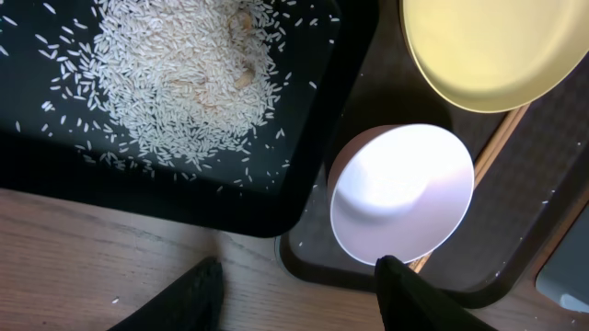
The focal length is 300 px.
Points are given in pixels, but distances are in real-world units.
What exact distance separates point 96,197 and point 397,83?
0.774 ft

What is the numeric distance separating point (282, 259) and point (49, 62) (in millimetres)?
222

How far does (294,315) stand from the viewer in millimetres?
313

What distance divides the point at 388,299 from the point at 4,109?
0.253 meters

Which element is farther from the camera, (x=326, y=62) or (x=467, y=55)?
(x=467, y=55)

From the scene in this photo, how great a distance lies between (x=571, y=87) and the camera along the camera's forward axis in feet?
0.921

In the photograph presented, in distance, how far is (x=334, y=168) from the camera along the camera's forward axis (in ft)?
0.781

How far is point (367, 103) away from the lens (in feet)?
0.800

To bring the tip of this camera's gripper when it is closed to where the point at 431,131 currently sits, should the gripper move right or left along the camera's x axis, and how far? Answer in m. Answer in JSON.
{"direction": "right", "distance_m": 0.099}

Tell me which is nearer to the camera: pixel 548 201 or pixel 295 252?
pixel 295 252

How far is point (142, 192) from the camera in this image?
0.717 feet

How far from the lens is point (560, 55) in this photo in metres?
0.253

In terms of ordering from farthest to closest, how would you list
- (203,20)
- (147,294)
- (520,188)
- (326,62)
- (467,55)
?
(520,188) > (147,294) > (467,55) > (326,62) > (203,20)

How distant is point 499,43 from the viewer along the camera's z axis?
0.248 meters

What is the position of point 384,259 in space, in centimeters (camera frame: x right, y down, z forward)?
(2.6, 2.8, 9.0)

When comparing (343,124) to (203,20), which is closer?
(203,20)

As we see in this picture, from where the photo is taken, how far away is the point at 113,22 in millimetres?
188

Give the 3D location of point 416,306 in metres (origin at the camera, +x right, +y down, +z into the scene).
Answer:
(0.026, 0.031, 0.065)

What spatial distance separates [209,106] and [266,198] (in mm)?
88

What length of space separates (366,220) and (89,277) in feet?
0.798

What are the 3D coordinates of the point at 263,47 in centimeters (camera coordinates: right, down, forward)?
(-2.4, -8.5, 21.2)

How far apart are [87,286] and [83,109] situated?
5.99 inches

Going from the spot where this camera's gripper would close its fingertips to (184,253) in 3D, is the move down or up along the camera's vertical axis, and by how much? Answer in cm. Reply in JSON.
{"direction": "down", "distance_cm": 4.2}

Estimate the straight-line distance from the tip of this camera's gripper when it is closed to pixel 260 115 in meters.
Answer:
0.155

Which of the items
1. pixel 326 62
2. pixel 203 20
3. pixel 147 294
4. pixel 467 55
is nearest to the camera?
pixel 203 20

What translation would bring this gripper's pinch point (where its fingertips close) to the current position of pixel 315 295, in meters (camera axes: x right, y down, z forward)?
(0.020, 0.100, 0.213)

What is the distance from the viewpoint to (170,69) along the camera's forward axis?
0.647 ft
